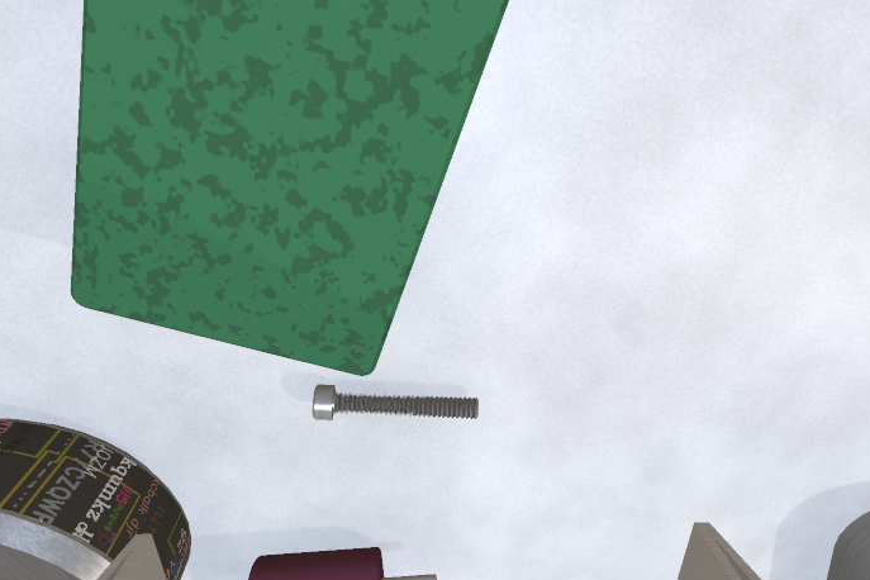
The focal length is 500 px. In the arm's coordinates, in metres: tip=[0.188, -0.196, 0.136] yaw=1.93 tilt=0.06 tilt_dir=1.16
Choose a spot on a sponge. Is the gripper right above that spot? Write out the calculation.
Sponge: pixel (267, 162)
Where the gripper would land: (414, 372)
Error right in the picture ≈ -0.025 m
Error up in the picture ≈ 0.062 m
Picture right, in the arm's axes = (cos(yaw), sin(yaw)) = (cos(1.93), sin(1.93)) = (-0.352, 0.936)
Picture up, in the arm's axes = (-sin(yaw), cos(yaw)) = (-0.936, -0.352)
Move = error right × picture right + error up × picture up = -0.025 × (-0.352, 0.936) + 0.062 × (-0.936, -0.352) = (-0.049, -0.045) m
Target = tip + move = (0.188, -0.196) + (-0.049, -0.045) = (0.139, -0.241) m
Length of the move = √((-0.049)² + (-0.045)²) = 0.067 m
Lined up (within 0.02 m)? 0.067 ≥ 0.02, so no
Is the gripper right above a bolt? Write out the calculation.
Bolt: pixel (389, 404)
Where the gripper would land: (414, 372)
Error right in the picture ≈ -0.007 m
Error up in the picture ≈ -0.006 m
Picture right, in the arm's axes = (cos(yaw), sin(yaw)) = (cos(1.93), sin(1.93)) = (-0.352, 0.936)
Picture up, in the arm's axes = (-sin(yaw), cos(yaw)) = (-0.936, -0.352)
Move = error right × picture right + error up × picture up = -0.007 × (-0.352, 0.936) + (-0.006) × (-0.936, -0.352) = (0.008, -0.004) m
Target = tip + move = (0.188, -0.196) + (0.008, -0.004) = (0.196, -0.200) m
Length of the move = √(0.008² + (-0.004)²) = 0.009 m
Lined up (within 0.02 m)? 0.009 < 0.02, so yes
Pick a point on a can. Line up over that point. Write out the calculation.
Can: pixel (22, 516)
Where the gripper would land: (414, 372)
Error right in the picture ≈ -0.089 m
Error up in the picture ≈ -0.015 m
Picture right, in the arm's axes = (cos(yaw), sin(yaw)) = (cos(1.93), sin(1.93)) = (-0.352, 0.936)
Picture up, in the arm's axes = (-sin(yaw), cos(yaw)) = (-0.936, -0.352)
Move = error right × picture right + error up × picture up = -0.089 × (-0.352, 0.936) + (-0.015) × (-0.936, -0.352) = (0.045, -0.078) m
Target = tip + move = (0.188, -0.196) + (0.045, -0.078) = (0.233, -0.274) m
Length of the move = √(0.045² + (-0.078)²) = 0.090 m
Already lined up (within 0.02 m)? 0.090 ≥ 0.02, so no
